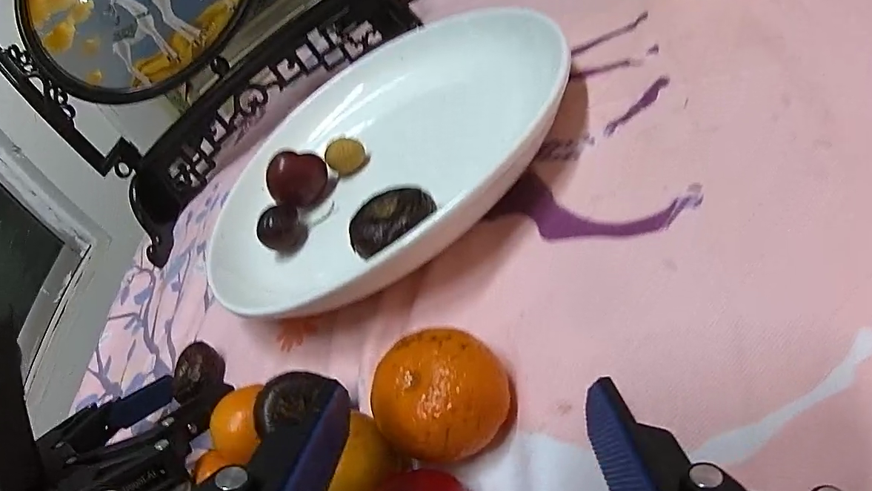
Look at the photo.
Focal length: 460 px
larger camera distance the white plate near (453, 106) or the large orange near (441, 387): white plate
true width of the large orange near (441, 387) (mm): 43
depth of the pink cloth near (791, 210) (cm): 13.2
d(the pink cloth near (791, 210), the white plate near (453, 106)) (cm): 20.8
